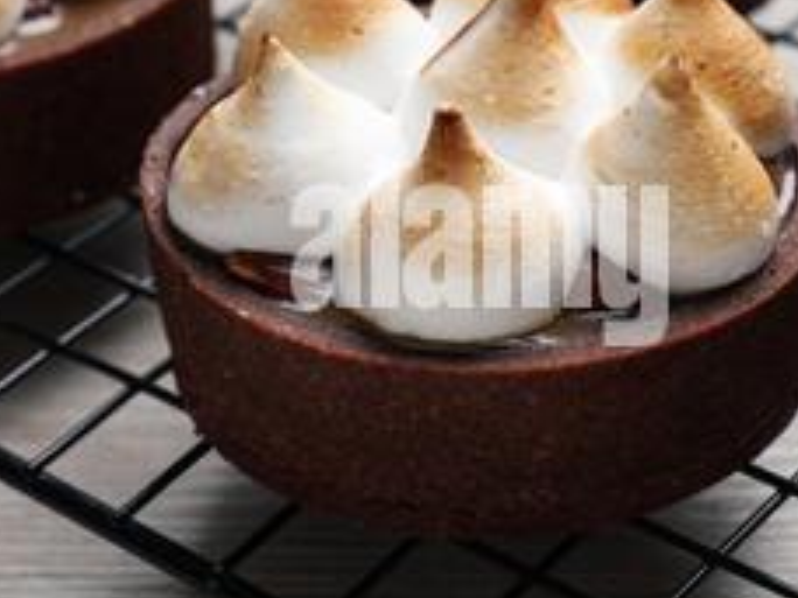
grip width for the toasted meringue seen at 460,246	3.0 cm
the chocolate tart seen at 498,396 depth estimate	44.4 cm
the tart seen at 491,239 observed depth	44.1 cm
